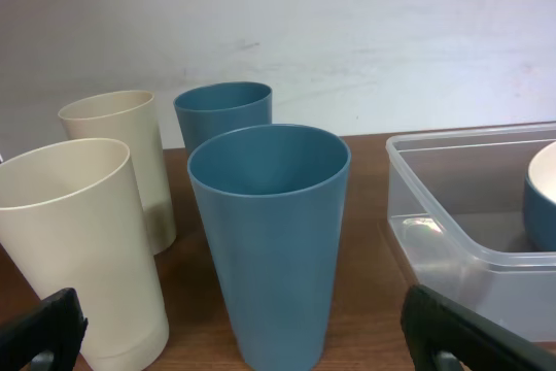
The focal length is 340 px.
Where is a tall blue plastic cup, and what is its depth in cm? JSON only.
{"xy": [269, 169], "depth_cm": 24.1}
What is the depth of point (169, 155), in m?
0.624
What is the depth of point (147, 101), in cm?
31.0
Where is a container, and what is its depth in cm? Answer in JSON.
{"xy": [456, 169], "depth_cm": 35.4}
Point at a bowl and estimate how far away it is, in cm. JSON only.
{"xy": [550, 175], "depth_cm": 30.3}
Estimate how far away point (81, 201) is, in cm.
17.9
